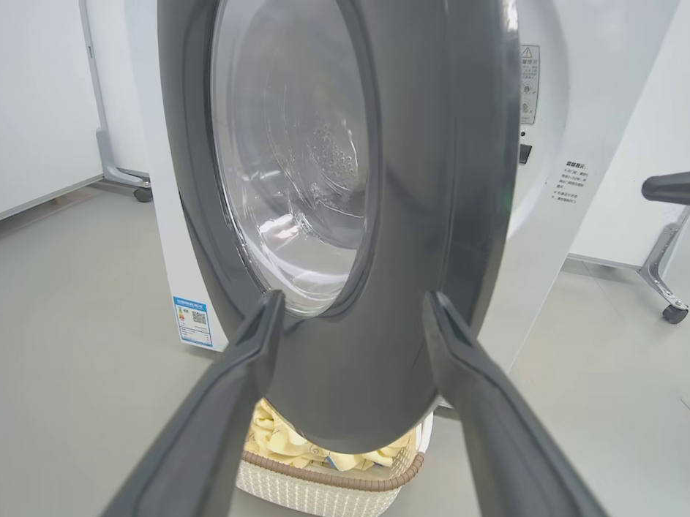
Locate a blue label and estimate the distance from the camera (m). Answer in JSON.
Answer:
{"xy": [193, 320], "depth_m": 0.653}

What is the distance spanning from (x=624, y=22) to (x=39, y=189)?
1415 mm

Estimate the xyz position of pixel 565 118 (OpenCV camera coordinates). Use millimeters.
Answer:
(233, -148, 368)

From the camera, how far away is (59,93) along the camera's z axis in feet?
3.477

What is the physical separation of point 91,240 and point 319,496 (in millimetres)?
984

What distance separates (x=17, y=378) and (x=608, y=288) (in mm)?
1484

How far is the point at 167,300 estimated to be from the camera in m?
0.838

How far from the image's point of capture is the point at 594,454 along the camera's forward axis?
0.606 meters

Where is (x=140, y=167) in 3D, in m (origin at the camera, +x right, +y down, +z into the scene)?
(-0.739, -0.331, 1.297)

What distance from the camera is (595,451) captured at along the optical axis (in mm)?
611

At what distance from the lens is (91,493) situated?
48.5cm

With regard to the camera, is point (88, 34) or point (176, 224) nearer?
point (176, 224)

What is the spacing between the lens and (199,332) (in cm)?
66.7

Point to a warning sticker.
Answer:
(528, 82)

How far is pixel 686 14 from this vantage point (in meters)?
0.762

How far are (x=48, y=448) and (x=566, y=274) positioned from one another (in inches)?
52.24

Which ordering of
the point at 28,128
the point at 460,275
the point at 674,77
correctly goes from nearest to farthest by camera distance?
the point at 460,275 < the point at 674,77 < the point at 28,128

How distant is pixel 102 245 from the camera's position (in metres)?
1.018

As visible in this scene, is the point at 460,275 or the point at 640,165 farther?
the point at 640,165
